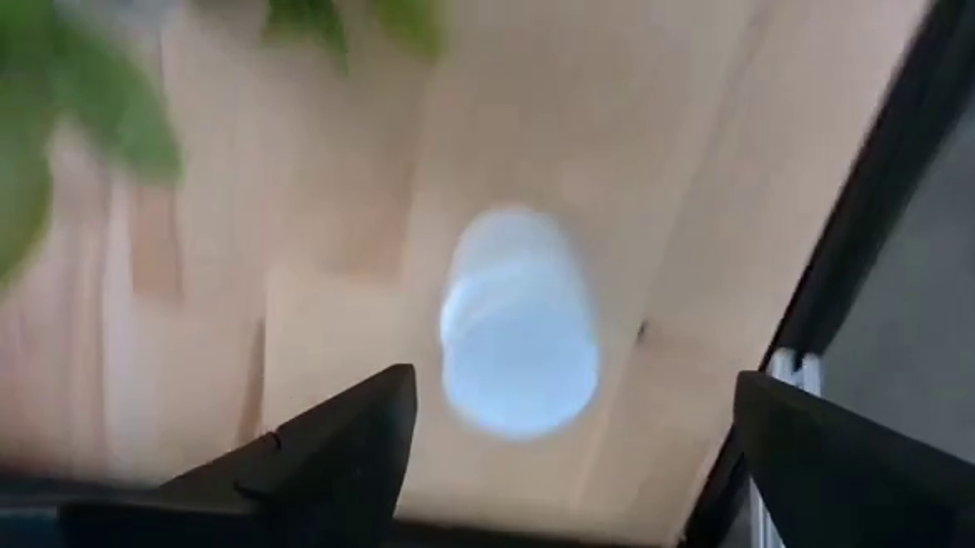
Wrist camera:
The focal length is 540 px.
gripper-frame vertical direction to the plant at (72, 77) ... up
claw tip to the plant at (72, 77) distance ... 175 mm
